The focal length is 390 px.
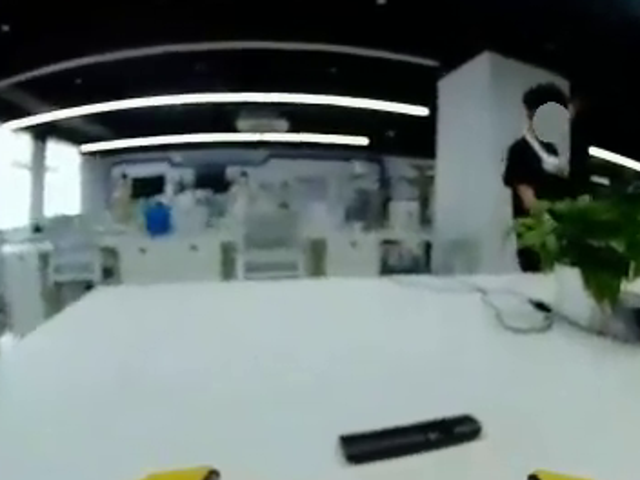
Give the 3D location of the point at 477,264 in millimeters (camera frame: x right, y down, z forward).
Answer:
(1342, 197, 3110)

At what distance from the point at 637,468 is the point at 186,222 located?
3.666m

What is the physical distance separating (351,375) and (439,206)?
3.471 m

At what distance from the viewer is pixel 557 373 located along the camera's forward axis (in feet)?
1.553

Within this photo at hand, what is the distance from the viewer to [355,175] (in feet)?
13.704

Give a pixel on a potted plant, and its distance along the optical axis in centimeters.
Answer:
(590,250), 62.4 centimeters

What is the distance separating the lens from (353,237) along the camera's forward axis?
2971mm

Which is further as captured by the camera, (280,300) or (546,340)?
(280,300)

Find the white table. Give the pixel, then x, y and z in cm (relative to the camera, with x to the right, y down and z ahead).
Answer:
(233,359), at (-13.8, 18.0, 57.0)

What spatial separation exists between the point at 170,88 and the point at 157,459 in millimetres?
4402

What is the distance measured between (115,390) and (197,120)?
4.252m

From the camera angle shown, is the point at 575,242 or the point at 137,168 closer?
the point at 575,242

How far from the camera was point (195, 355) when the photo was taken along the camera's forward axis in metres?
0.574

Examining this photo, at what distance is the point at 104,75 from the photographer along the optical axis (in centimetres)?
356.9

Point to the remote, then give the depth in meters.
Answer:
(411, 440), 0.331 meters

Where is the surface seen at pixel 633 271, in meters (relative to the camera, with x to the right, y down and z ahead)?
(0.626, 0.047, 0.588)

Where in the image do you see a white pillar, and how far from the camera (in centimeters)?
(475,160), 320.4 centimeters

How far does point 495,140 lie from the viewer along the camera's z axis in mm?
2985

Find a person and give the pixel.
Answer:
(537, 166)

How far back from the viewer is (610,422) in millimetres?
322

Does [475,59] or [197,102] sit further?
[197,102]

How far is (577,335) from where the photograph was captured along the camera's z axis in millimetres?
637
